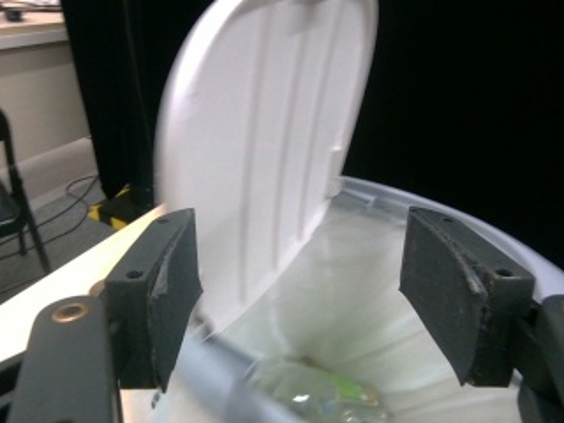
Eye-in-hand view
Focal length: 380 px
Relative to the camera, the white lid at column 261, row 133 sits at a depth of 16.5 cm.
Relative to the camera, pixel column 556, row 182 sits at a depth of 87.4 cm.
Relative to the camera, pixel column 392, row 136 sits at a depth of 100.0 cm.
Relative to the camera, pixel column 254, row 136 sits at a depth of 16.1 cm.
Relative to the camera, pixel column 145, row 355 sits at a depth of 7.2 cm.
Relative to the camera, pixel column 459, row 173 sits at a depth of 96.2 cm.
